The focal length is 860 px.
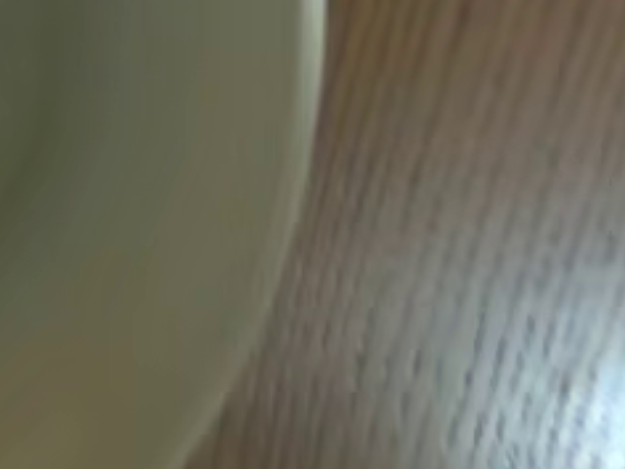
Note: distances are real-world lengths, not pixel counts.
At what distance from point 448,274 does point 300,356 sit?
0.101 feet

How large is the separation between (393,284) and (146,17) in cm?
6.4

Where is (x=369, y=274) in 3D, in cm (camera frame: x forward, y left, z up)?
(15.8, -1.0, -0.7)

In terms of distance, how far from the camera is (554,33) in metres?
0.153

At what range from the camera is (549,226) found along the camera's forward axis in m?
0.160

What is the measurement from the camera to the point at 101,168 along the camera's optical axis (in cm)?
14.6

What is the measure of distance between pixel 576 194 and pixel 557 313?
0.073 ft

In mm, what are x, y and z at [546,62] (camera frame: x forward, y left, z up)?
(154, -39, 29)

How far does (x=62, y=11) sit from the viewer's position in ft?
0.470

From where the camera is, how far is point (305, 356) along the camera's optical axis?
16.0 cm

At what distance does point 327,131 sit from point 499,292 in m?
0.044

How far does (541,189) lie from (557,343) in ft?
0.096

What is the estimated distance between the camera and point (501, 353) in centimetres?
16.4

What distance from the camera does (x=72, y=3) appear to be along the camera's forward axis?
5.62 inches

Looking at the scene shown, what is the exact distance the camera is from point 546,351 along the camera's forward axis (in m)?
0.165

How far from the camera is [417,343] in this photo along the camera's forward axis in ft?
0.531

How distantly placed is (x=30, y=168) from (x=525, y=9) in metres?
0.089

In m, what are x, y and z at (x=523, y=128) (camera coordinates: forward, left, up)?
(0.156, -0.036, 0.018)
